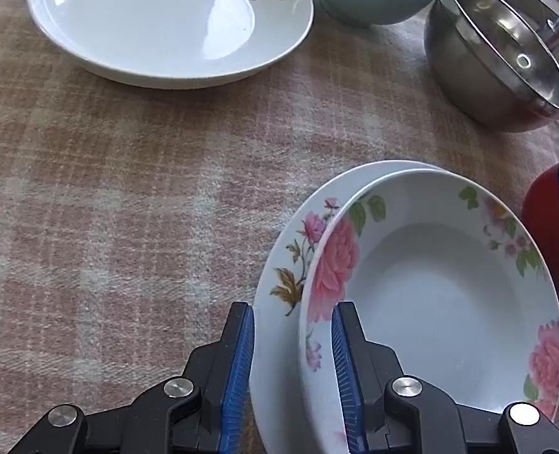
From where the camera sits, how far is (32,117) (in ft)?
0.541

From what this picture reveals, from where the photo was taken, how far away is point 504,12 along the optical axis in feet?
0.897

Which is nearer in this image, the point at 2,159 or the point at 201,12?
the point at 2,159

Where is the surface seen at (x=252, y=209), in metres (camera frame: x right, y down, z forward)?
(-0.013, -0.009, 0.192)

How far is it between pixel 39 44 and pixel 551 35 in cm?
48.8

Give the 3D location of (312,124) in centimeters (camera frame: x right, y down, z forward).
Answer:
(1.9, -5.9, 22.1)

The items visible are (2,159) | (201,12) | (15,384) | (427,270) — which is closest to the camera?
(15,384)

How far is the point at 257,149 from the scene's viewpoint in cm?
20.2

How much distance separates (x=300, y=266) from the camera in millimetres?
161

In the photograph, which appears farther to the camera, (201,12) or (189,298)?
(201,12)

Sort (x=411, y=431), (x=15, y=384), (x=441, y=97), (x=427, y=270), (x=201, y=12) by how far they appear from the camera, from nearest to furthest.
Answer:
1. (x=411, y=431)
2. (x=15, y=384)
3. (x=427, y=270)
4. (x=201, y=12)
5. (x=441, y=97)

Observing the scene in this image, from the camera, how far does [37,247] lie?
14.9 cm

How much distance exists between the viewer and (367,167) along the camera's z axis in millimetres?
190

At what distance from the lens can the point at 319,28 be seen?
26.0 centimetres

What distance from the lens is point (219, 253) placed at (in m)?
0.177

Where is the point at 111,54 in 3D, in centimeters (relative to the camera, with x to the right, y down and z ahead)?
(-9.5, -9.6, 18.8)

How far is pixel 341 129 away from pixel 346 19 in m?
0.110

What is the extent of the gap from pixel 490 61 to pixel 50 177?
266 millimetres

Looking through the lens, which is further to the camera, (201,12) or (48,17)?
(201,12)

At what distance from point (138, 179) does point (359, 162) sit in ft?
0.410

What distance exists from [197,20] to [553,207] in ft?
0.878

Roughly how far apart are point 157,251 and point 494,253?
0.603ft

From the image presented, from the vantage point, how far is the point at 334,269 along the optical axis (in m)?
0.162
